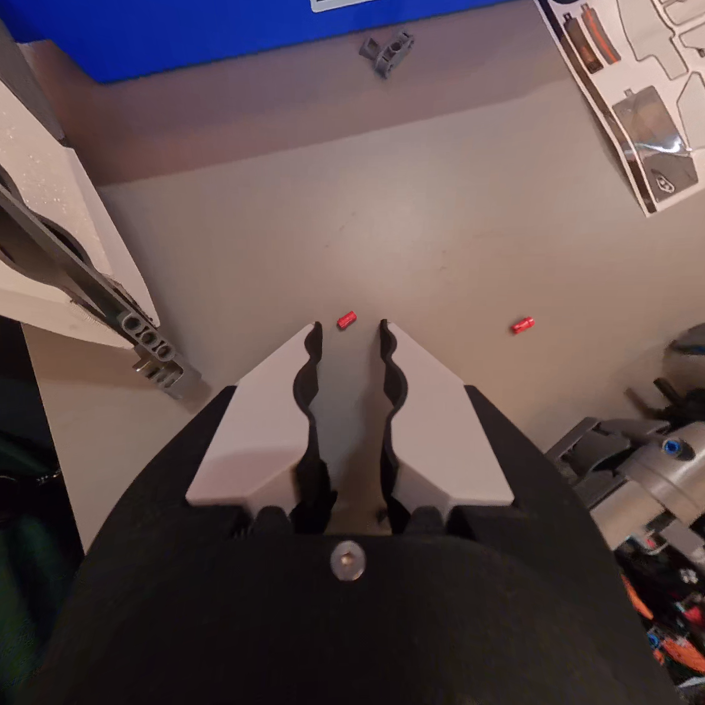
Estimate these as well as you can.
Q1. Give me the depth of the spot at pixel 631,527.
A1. 10.9 cm

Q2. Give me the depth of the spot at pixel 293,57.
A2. 15.8 cm

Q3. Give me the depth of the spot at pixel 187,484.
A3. 6.5 cm

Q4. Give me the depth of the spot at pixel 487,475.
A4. 6.7 cm

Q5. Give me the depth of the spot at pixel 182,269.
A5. 15.6 cm

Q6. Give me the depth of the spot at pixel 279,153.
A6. 15.8 cm

